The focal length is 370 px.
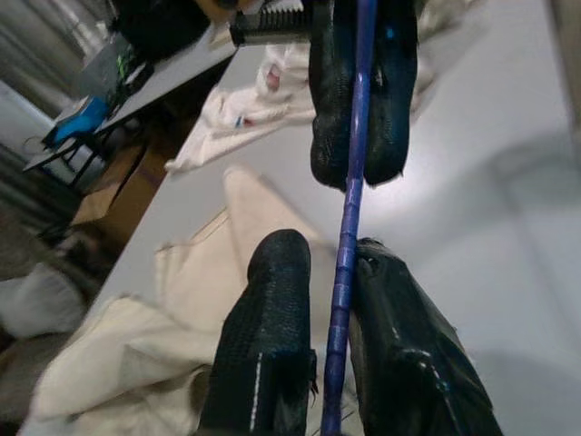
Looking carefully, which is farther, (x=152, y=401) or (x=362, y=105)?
(x=152, y=401)

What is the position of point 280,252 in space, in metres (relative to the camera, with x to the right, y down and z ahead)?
(-0.002, 0.008, 0.087)

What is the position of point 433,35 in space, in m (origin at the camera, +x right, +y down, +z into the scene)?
(0.203, -0.261, 0.524)

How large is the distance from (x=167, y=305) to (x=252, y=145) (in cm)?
30.3

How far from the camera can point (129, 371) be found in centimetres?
33.4

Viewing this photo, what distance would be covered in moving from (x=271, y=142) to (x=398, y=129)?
0.536m

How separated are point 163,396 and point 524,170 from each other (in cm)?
40.1

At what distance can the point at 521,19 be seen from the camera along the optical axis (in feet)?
1.448

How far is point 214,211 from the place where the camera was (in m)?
0.593

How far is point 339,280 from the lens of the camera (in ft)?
0.271

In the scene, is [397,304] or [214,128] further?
[214,128]

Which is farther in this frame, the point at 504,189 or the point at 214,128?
the point at 214,128

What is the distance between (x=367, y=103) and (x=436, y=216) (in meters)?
0.283

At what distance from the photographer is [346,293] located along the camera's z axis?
8.0cm

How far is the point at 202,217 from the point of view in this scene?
0.604 m

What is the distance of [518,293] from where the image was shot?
0.914 feet

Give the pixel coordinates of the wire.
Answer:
[344,273]

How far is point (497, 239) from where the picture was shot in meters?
0.311
